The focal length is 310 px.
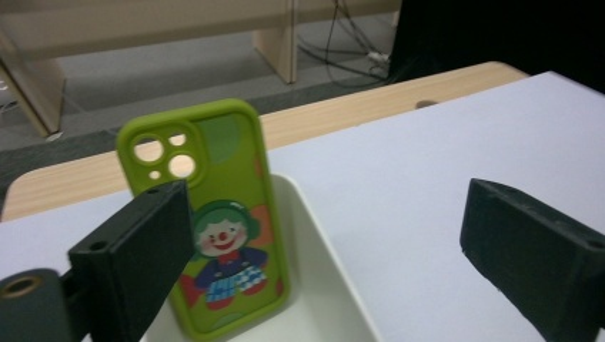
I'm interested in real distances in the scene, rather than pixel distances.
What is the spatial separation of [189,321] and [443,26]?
144.4 centimetres

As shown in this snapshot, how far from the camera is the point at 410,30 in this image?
1.327m

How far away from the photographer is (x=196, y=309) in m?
0.202

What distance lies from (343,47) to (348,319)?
219.2 centimetres

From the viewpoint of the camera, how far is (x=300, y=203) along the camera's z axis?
0.191 meters

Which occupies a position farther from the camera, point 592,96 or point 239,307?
point 592,96

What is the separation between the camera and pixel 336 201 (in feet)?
1.030

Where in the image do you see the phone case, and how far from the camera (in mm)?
[229, 177], 181 mm

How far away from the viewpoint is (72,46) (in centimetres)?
126.6

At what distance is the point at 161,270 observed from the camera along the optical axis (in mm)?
76

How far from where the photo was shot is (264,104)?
65.05 inches

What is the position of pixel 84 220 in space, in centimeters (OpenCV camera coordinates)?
(-20.4, 4.6, 28.8)

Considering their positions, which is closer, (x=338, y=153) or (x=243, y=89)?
(x=338, y=153)

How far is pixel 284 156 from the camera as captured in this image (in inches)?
14.14

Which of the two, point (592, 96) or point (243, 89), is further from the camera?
point (243, 89)

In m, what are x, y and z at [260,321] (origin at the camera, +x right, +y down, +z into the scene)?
(-0.030, 0.110, 0.226)

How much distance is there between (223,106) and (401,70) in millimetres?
1451

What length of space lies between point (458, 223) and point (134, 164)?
284 millimetres
